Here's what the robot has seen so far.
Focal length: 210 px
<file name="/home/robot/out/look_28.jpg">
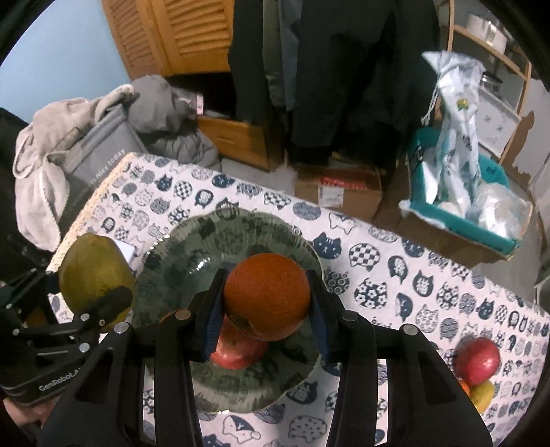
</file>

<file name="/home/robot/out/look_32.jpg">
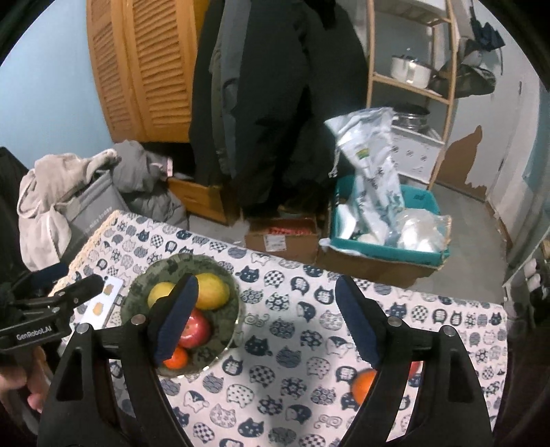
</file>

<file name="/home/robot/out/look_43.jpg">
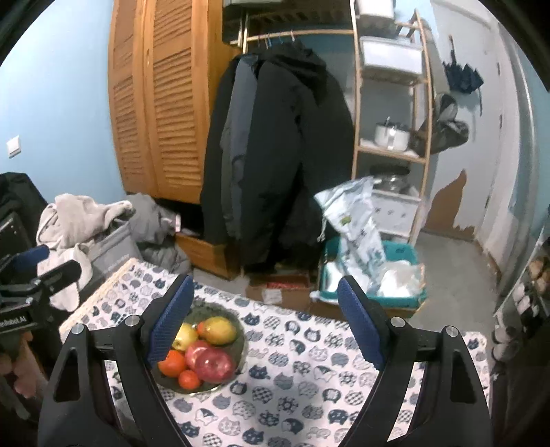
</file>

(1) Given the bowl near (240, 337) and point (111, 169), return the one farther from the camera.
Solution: Point (111, 169), by depth.
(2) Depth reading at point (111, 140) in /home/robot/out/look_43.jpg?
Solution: Somewhere near 0.974 metres.
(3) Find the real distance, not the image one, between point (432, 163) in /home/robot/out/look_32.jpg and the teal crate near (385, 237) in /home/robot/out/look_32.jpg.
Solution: Roughly 0.343 metres.
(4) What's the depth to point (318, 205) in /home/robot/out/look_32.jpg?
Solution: It's roughly 0.891 metres from the lens.
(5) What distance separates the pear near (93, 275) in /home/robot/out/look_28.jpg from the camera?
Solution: Roughly 0.112 metres from the viewpoint.
